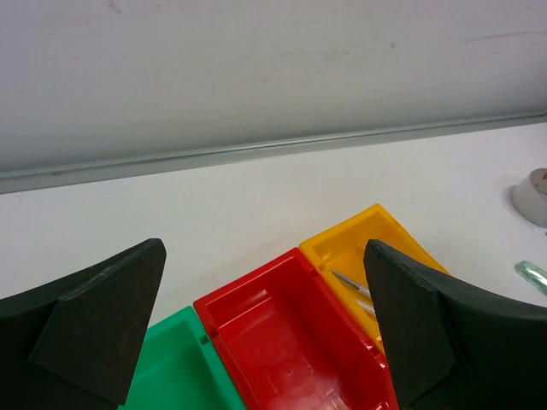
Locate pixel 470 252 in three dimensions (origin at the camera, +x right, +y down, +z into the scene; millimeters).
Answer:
(270, 59, 458)

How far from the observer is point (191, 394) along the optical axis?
0.320m

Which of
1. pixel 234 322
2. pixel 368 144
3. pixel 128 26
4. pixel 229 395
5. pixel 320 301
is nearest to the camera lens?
pixel 229 395

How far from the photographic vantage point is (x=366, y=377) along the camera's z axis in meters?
0.305

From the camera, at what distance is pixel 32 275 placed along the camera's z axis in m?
0.381

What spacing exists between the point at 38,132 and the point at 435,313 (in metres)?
0.564

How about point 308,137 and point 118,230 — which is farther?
point 308,137

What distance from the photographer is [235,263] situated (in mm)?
414

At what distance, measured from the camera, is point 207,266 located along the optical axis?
408 mm

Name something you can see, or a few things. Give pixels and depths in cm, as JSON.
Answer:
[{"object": "tape roll", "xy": [532, 196], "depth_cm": 49.5}, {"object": "empty red bin", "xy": [295, 342], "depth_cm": 35.8}]

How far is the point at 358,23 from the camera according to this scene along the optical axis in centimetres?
46.3

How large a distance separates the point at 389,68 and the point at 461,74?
5.87 inches

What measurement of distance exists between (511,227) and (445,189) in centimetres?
10.7

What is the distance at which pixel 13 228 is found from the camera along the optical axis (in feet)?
1.361

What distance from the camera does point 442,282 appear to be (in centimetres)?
9.4

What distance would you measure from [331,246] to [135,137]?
0.349m

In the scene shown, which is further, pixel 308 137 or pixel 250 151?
pixel 308 137

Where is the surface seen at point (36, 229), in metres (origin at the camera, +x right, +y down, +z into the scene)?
(-0.302, 0.025, 0.417)
